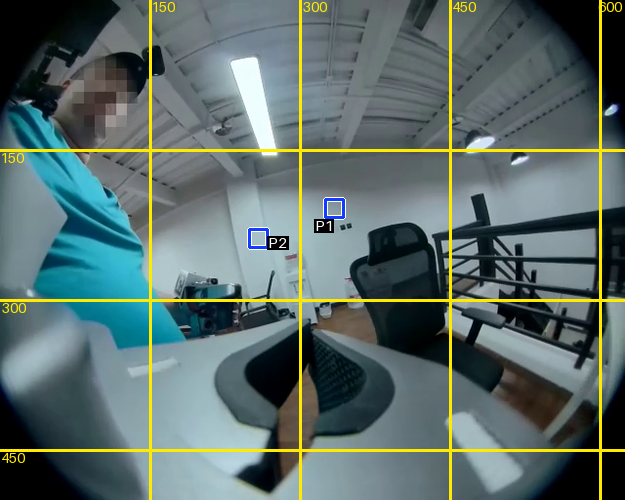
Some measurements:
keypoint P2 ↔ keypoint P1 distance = 1.53m
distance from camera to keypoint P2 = 2.65m
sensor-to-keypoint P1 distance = 2.74m
